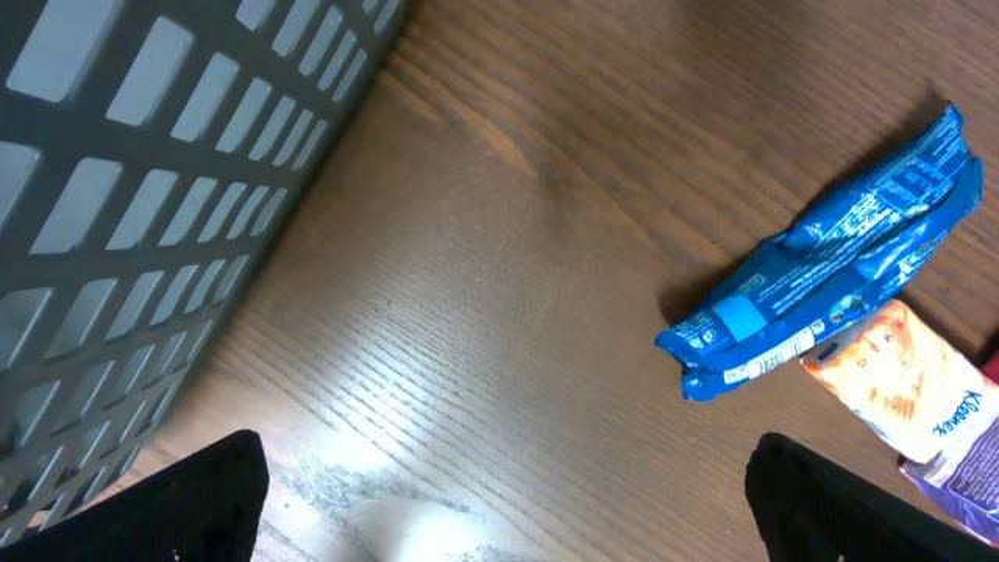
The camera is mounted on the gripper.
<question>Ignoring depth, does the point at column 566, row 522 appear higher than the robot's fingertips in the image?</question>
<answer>no</answer>
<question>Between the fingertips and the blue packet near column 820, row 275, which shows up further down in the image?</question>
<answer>the fingertips</answer>
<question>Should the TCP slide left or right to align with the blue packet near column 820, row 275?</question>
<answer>right</answer>
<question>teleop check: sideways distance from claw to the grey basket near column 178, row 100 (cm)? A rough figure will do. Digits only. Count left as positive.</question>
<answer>+8</answer>
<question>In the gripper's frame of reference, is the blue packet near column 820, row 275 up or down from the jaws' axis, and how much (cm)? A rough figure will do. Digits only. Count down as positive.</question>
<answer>+4</answer>
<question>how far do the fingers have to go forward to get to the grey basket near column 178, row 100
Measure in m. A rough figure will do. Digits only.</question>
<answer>0.07</answer>
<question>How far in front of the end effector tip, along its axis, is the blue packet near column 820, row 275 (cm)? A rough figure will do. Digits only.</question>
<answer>16</answer>
